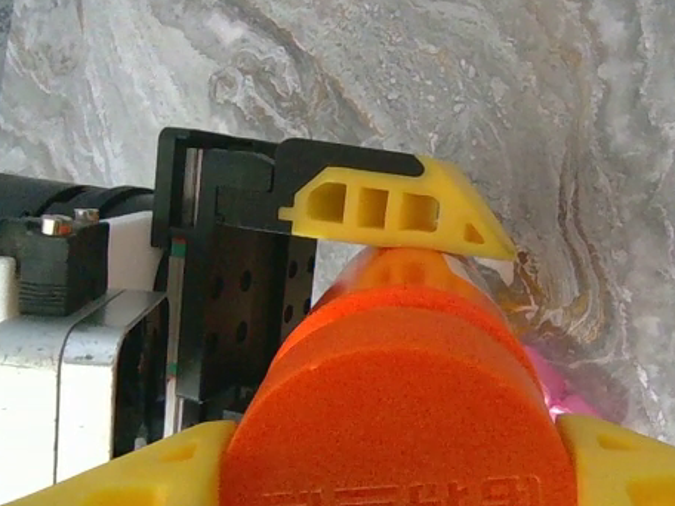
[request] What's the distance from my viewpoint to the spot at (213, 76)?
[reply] ~37.6 cm
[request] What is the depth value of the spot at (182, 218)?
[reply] ~16.8 cm
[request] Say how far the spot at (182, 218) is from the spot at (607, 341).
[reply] ~17.4 cm
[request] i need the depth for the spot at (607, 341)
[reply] ~23.1 cm
